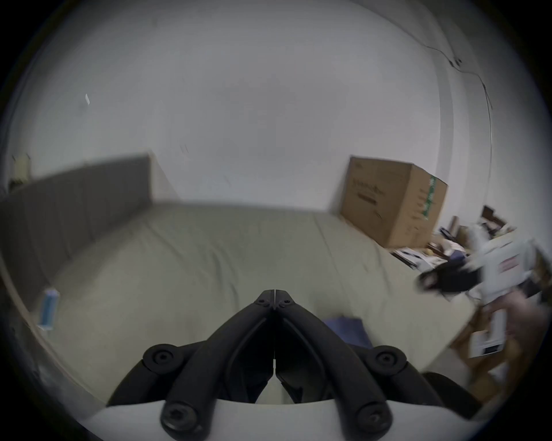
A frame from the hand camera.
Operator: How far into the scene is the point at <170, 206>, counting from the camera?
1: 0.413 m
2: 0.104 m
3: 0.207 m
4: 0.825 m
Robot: 4
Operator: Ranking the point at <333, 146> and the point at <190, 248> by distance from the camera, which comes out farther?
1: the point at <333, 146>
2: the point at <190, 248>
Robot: 1
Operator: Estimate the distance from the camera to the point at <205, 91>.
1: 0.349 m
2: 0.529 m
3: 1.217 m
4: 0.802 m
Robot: 4
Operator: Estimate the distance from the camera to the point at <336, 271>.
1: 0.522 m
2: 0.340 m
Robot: 1
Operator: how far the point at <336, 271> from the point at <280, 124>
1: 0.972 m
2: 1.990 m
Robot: 1
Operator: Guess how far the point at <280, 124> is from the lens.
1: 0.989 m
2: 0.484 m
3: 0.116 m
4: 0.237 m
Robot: 1
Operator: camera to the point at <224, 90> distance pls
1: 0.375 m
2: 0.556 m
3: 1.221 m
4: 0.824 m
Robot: 4
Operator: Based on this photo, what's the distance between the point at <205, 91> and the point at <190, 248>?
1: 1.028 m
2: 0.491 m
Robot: 1
